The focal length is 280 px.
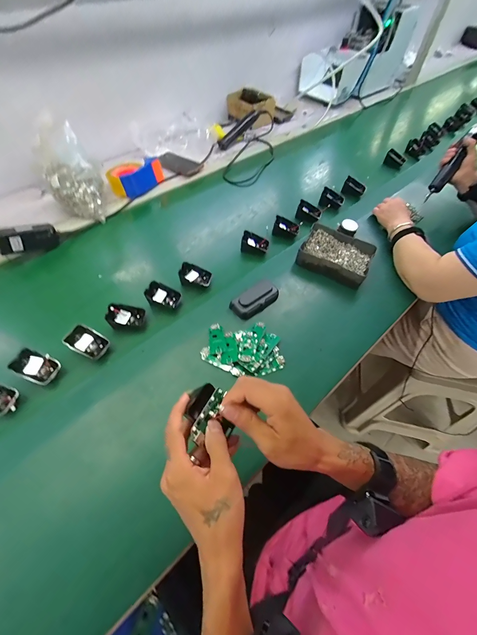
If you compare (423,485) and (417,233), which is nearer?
(423,485)

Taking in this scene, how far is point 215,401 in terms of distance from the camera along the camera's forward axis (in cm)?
31.3

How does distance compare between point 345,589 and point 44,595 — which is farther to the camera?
point 44,595

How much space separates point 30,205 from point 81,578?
0.893 metres

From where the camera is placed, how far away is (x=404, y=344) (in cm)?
76.0

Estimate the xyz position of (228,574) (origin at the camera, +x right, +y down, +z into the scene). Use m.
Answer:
(-0.009, 0.223, 0.239)

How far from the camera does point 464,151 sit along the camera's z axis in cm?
73.3

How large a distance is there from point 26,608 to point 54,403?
24.8cm

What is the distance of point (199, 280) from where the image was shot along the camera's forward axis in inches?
24.01

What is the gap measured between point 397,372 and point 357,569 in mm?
674

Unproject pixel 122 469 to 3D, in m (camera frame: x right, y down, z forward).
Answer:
(-0.176, 0.231, 0.419)

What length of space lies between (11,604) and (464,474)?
21.69 inches

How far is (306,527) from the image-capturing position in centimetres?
46.5

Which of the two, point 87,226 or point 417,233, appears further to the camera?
point 87,226

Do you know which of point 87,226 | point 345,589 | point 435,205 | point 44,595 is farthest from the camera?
point 435,205

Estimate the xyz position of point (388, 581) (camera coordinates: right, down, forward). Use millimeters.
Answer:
(131, 231, 241)

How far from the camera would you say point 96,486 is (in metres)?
0.404

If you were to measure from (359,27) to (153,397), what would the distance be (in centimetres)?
174.6

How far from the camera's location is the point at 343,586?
0.272m

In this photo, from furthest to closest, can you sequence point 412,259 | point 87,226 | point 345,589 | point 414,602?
point 87,226
point 412,259
point 345,589
point 414,602

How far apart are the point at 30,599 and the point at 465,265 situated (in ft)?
2.776

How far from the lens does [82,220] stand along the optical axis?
71.4 centimetres

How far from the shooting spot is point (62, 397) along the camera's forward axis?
467 mm
